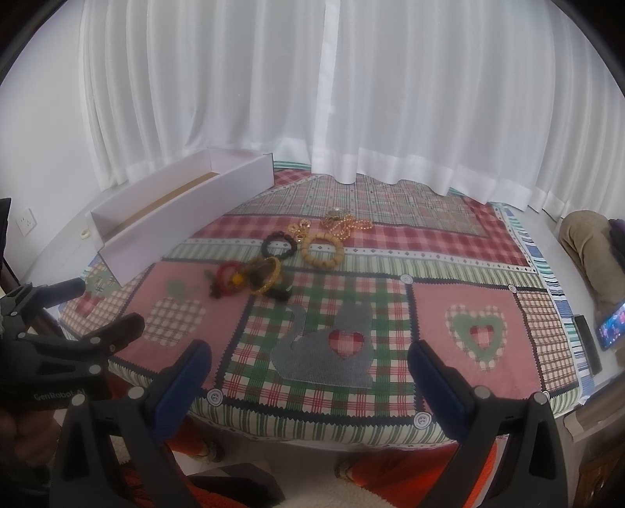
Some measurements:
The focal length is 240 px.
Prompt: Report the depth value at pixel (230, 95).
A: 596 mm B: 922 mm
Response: A: 596 mm

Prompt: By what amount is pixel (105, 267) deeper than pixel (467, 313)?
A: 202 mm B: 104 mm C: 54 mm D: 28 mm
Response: B: 104 mm

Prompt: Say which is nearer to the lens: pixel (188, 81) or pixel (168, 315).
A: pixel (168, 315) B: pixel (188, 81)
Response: A: pixel (168, 315)

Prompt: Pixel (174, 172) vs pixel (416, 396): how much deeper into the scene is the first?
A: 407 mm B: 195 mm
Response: A: 407 mm

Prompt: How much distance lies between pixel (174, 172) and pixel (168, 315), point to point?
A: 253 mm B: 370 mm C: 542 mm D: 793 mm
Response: C: 542 mm

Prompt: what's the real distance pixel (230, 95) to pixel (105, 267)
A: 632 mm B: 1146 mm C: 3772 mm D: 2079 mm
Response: A: 632 mm

